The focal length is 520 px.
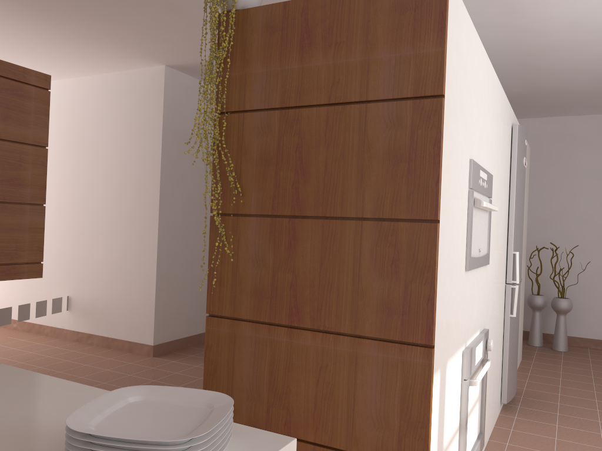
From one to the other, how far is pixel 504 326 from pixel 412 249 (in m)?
2.11

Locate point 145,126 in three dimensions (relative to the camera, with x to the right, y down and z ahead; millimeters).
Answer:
(-1355, -863, 4544)

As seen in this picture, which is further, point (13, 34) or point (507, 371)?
point (13, 34)

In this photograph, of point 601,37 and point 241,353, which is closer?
point 241,353

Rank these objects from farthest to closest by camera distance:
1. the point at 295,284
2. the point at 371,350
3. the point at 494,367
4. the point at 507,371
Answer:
the point at 507,371, the point at 494,367, the point at 295,284, the point at 371,350

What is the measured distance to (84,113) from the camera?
490cm

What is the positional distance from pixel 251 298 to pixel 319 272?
302mm

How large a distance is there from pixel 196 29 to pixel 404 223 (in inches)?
100

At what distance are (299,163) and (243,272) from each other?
469 millimetres

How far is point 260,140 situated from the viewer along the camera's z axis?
6.46ft

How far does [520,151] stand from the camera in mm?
3484

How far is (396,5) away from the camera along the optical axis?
1734mm

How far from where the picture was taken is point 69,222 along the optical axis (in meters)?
4.96

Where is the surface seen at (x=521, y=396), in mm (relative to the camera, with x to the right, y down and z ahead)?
(1599, 1241, 3777)

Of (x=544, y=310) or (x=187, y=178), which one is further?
(x=544, y=310)

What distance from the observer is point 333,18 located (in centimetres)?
184

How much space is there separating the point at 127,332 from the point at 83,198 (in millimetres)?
1327

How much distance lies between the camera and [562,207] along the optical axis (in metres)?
5.71

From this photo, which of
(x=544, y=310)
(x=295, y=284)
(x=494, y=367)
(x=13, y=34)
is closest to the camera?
(x=295, y=284)

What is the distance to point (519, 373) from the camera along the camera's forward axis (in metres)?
4.42

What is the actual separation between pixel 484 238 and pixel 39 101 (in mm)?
2575

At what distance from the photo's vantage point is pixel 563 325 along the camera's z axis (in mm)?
5340

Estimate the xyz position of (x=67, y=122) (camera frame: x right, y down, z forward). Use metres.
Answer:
(-2.24, -0.99, 5.00)
